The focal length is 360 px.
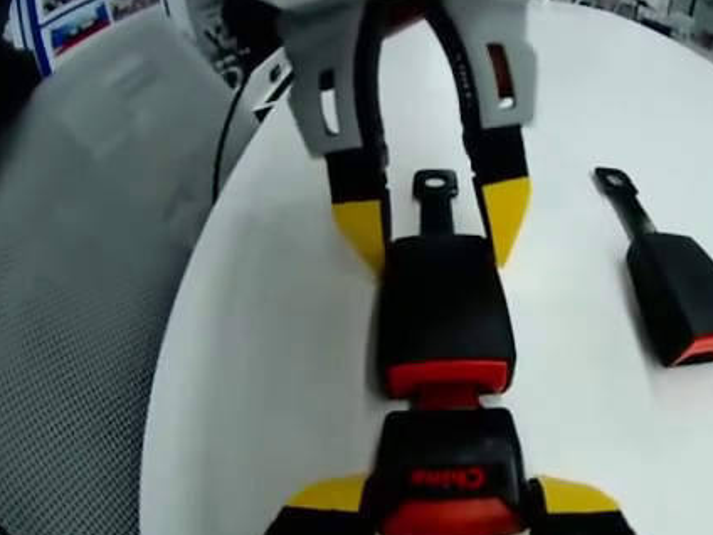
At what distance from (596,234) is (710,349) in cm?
9.5

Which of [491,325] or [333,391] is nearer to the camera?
[491,325]

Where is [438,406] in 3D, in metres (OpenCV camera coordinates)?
(0.028, 0.049, 0.116)

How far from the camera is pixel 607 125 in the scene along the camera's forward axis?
25.4cm

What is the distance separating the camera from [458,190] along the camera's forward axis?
0.210 metres

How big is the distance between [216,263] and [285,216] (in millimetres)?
53

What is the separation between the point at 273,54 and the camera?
0.757 metres

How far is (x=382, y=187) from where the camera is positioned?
0.476ft

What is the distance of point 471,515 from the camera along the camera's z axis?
83mm

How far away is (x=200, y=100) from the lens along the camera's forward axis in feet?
0.944

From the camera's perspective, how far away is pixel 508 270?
16.7 cm

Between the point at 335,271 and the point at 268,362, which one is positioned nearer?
the point at 268,362

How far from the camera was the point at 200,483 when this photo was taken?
129 millimetres

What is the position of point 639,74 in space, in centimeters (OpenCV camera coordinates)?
(40.4, -33.2, 36.5)

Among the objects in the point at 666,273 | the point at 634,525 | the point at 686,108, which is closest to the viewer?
the point at 634,525

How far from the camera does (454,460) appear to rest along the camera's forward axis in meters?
0.096

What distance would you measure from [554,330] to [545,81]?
33.4 centimetres

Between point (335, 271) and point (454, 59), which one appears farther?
point (335, 271)

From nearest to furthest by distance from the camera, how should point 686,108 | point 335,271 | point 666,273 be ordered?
point 666,273
point 335,271
point 686,108

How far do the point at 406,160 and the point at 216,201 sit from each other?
0.151 m

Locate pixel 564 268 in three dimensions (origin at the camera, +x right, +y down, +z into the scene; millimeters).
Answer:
(105, -2, 161)

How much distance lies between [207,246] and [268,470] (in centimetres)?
15.4

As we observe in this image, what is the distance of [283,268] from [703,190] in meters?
0.324
